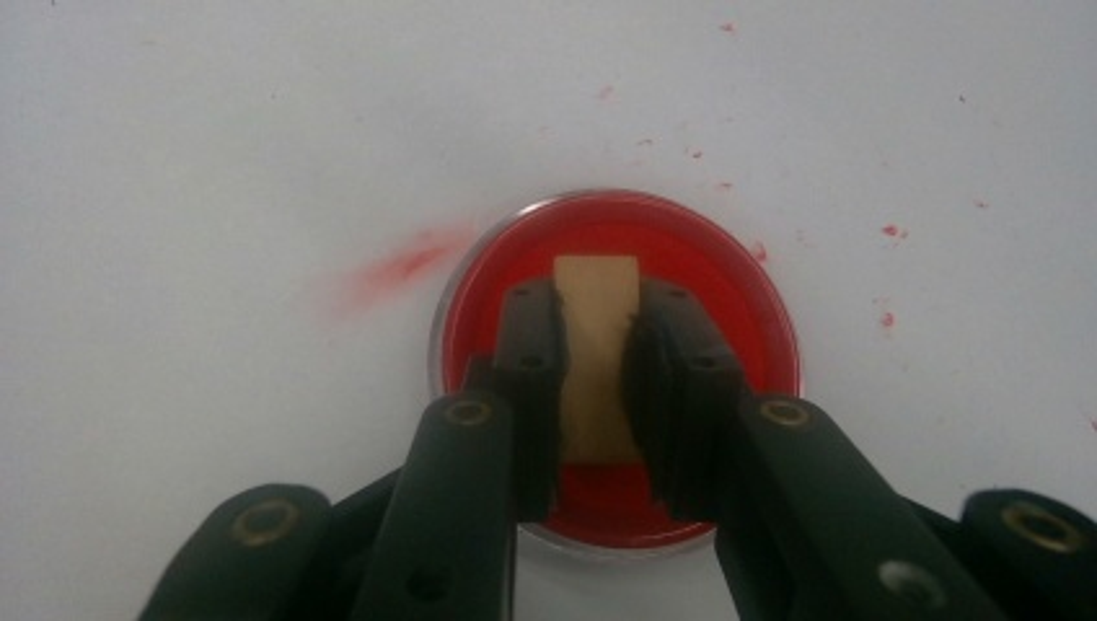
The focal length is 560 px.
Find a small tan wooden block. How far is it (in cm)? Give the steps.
Pixel: (596, 278)
Endpoints: (596, 257), (596, 461)
Apparent size = 461 - 257 = 204 px
True size ~ 3.6 cm
Depth = focal length * true size / apparent size = 560 * 3.6 / 204 = 9.9 cm
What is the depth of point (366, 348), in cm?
12.8
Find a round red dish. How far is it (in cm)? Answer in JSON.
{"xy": [611, 221], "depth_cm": 12.8}
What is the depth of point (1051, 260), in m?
0.156
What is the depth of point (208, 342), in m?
0.124
